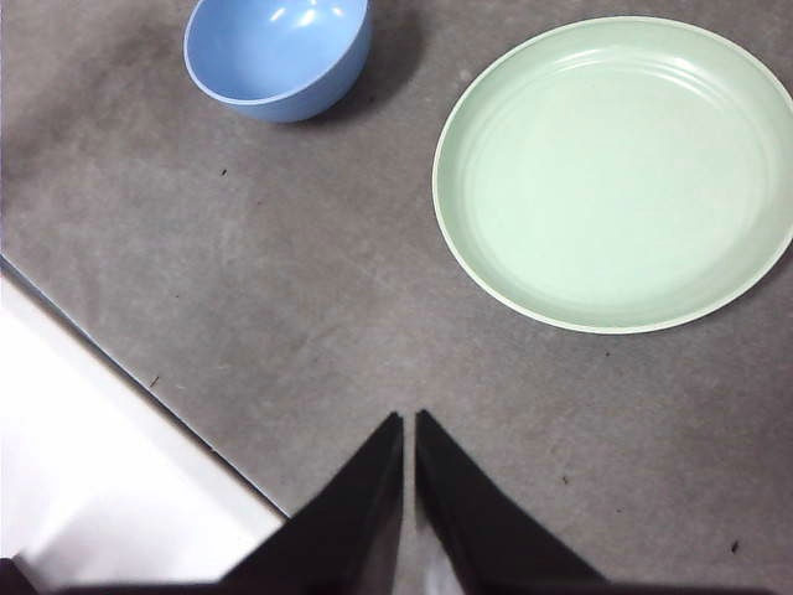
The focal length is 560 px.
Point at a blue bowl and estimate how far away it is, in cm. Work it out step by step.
Location: (279, 61)
Edges: (185, 60), (364, 60)
Size in the image = 364 - 185 = 179 px
Physical size: about 12.4 cm
Distance from the camera = focal length * physical size / size in the image = 560 * 12.4 / 179 = 38.8 cm
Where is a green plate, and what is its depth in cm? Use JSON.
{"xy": [612, 172], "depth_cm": 33.9}
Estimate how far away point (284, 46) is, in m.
0.43
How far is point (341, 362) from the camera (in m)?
0.34
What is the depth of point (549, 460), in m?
0.30
